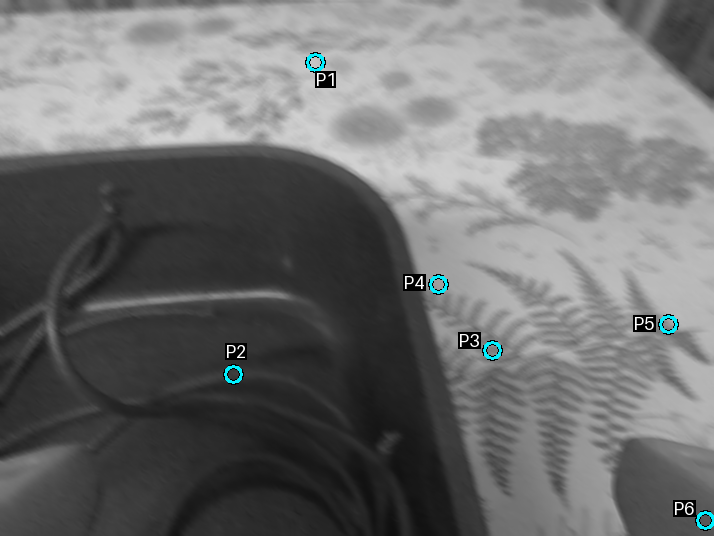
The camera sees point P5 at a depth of 20.7 cm.
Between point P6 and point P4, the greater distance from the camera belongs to point P4.
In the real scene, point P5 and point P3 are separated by 7.4 cm, point to point.
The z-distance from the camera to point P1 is 33.6 cm.
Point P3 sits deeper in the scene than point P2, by 5.2 cm.
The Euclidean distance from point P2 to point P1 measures 25.1 cm.
